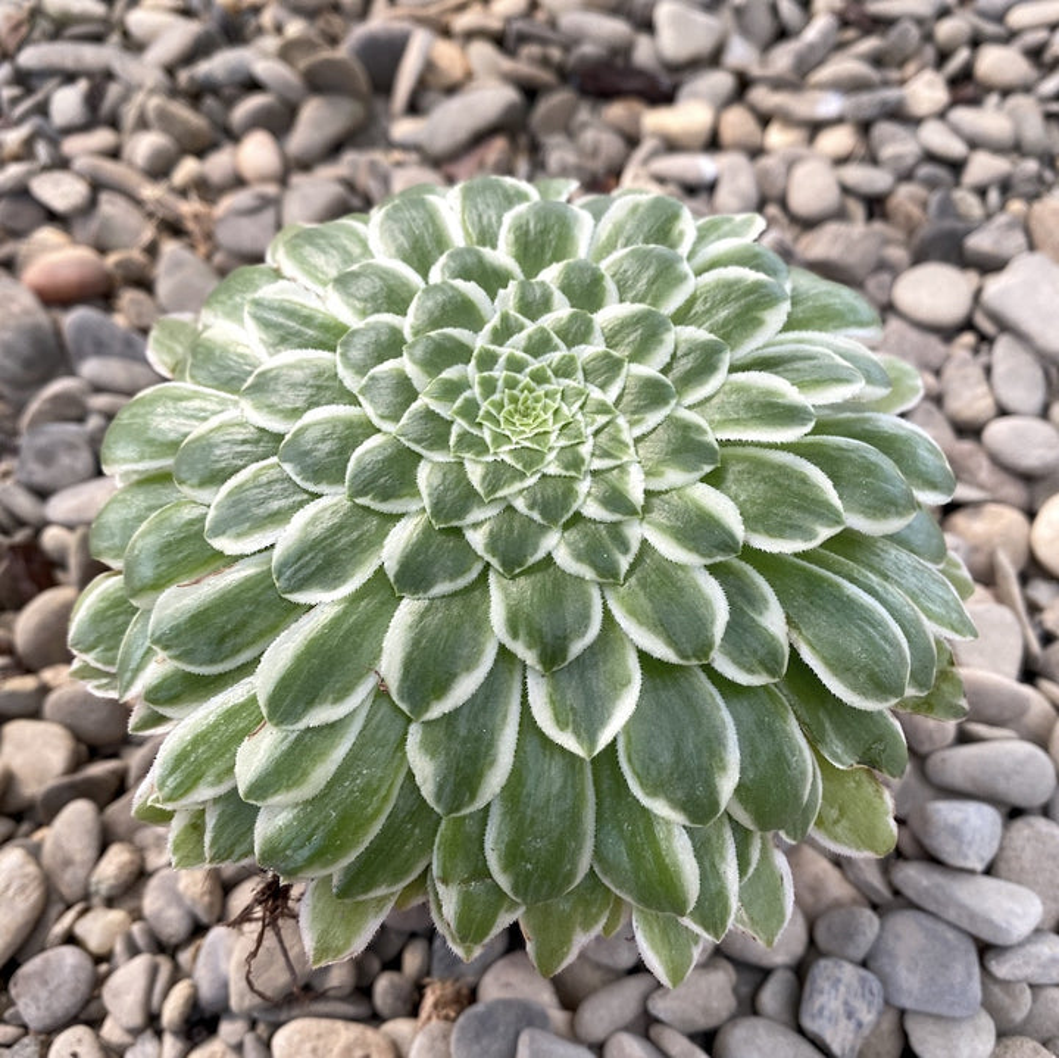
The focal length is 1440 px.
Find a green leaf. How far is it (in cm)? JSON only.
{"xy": [542, 820], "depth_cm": 24.4}
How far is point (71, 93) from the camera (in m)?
0.440
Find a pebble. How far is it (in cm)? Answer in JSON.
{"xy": [995, 771], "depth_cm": 31.4}
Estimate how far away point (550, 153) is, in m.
0.422
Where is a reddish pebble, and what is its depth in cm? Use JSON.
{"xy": [68, 275], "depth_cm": 40.4}
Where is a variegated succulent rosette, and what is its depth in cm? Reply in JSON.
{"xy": [527, 574], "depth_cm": 25.0}
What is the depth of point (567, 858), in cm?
24.5
